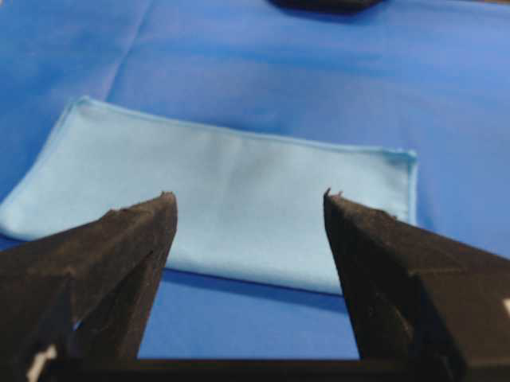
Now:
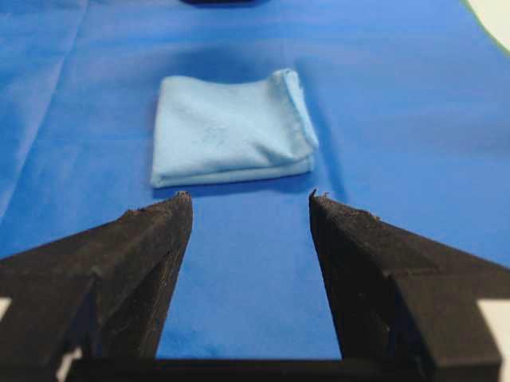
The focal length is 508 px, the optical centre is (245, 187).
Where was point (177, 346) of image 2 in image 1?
out of view
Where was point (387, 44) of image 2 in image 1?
out of view
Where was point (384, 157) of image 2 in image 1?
hidden
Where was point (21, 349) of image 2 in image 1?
on the gripper
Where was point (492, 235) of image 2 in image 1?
out of view
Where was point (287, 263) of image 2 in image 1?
out of view
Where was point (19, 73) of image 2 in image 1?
[66, 74]
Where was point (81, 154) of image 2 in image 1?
hidden
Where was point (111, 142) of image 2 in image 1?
hidden
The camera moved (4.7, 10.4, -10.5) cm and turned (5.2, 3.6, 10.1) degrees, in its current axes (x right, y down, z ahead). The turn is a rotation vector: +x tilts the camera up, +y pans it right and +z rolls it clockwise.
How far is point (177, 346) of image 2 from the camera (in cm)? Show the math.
Match in image 1: out of view, so can't triangulate
Depth ≈ 33.1 cm
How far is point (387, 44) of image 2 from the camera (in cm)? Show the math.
Match in image 1: out of view, so can't triangulate
Depth ≈ 60.7 cm
